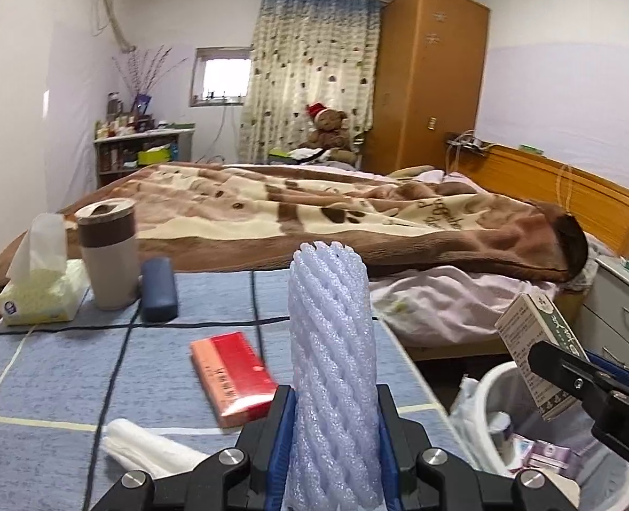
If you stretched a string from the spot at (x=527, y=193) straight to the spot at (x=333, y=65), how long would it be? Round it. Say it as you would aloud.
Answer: one hundred eighty-five centimetres
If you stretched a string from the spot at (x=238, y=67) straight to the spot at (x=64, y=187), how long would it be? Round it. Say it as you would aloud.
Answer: one hundred sixty-three centimetres
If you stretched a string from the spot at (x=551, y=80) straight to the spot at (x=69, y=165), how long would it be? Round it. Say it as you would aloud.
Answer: two hundred eighty-eight centimetres
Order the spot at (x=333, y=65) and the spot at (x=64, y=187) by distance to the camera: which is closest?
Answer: the spot at (x=64, y=187)
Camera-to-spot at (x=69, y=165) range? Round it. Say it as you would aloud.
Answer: one hundred sixty-five centimetres
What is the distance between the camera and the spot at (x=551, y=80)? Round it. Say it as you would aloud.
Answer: one hundred twenty-six centimetres
